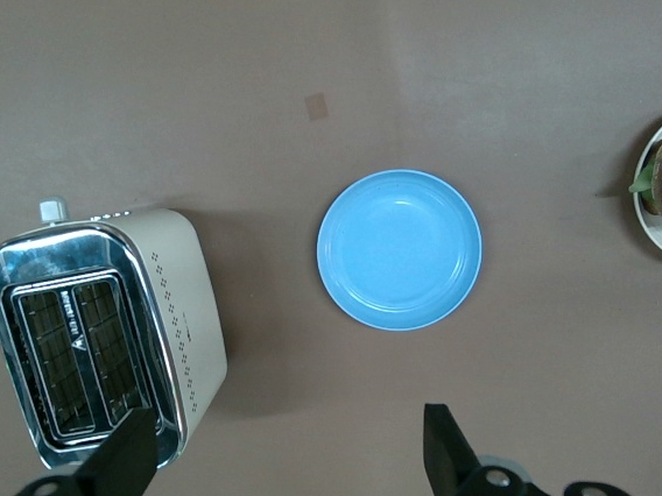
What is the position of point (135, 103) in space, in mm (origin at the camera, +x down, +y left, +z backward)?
(-180, 243, -552)

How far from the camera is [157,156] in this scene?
56.2cm

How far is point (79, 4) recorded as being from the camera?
534 mm

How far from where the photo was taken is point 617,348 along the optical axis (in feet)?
1.94

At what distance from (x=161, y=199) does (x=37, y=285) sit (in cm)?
20.2

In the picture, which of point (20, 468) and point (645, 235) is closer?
point (645, 235)

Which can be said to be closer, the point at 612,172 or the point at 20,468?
the point at 612,172

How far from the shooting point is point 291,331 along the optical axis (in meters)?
0.59

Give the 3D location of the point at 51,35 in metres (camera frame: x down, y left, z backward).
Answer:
(-0.262, 0.343, -0.541)

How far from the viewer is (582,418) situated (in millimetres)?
606

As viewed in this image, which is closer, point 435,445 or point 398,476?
point 435,445

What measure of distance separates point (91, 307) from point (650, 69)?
670 mm

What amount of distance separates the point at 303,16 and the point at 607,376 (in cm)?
59.8

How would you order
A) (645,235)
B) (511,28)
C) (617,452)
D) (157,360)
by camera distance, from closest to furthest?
1. (157,360)
2. (511,28)
3. (645,235)
4. (617,452)

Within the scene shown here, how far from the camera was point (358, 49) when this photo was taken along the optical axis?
537mm

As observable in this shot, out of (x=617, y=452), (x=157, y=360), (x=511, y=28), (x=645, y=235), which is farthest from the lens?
(x=617, y=452)

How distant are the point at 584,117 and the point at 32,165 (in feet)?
2.27

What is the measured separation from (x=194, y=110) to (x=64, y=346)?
1.004 feet

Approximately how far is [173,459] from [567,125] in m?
0.57

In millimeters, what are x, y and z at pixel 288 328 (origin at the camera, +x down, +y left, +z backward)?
(106, 56, -594)

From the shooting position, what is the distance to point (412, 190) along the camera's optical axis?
0.55m

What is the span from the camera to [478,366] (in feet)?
1.96

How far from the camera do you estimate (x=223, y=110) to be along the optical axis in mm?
551
